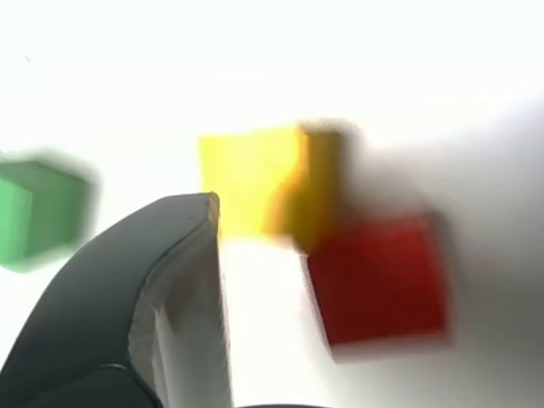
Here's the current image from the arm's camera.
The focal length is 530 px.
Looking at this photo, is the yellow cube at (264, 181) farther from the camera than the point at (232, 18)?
no
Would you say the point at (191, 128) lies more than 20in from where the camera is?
no
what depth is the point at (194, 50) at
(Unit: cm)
22.5cm
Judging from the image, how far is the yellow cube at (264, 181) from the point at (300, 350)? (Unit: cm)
8.6cm
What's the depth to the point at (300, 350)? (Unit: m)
0.227m
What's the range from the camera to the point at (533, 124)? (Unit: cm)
18.9cm
